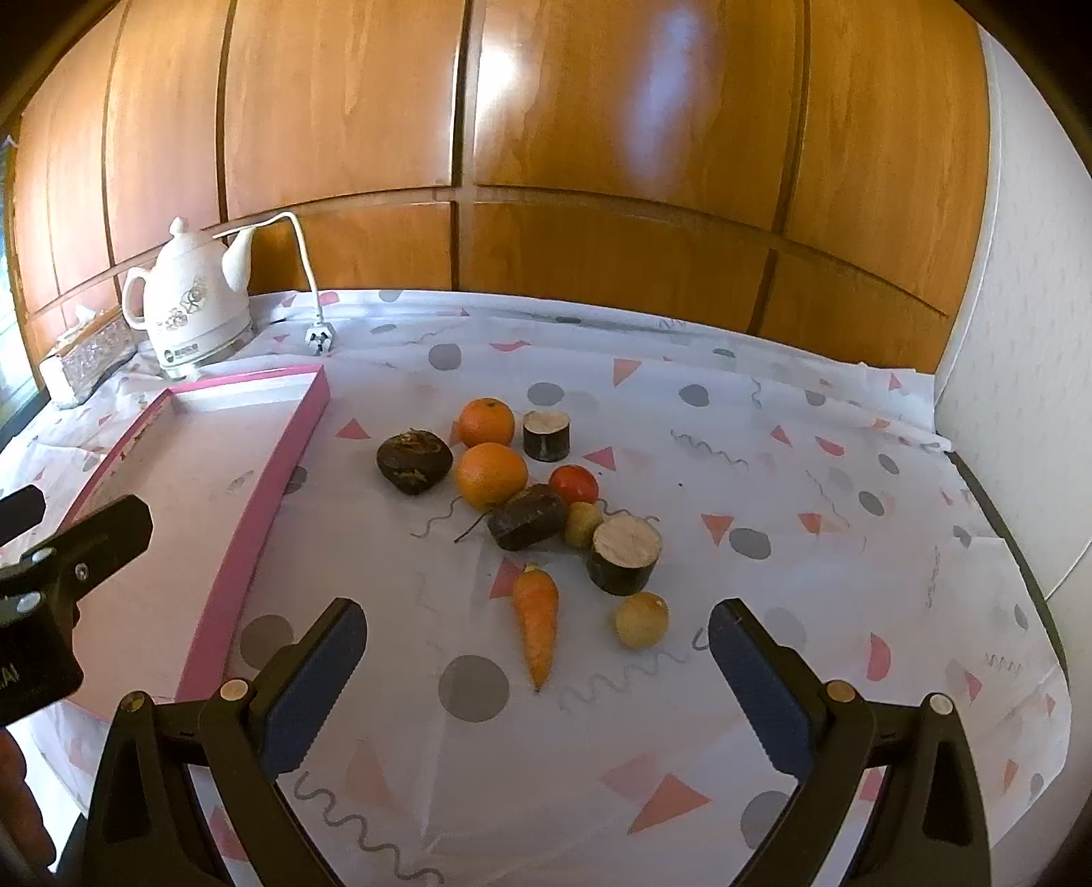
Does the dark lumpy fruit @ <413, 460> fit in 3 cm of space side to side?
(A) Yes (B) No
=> (B) No
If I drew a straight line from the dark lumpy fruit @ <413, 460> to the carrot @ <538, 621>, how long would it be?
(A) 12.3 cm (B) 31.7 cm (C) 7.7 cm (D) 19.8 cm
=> (A) 12.3 cm
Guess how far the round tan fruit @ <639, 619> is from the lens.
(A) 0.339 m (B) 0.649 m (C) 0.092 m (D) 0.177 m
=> (D) 0.177 m
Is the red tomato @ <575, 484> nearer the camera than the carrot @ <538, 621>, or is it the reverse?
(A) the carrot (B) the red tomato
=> (A) the carrot
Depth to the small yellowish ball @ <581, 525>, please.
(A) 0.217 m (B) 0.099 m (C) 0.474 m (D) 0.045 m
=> (A) 0.217 m
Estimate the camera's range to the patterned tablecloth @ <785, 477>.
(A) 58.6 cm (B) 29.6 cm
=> (B) 29.6 cm
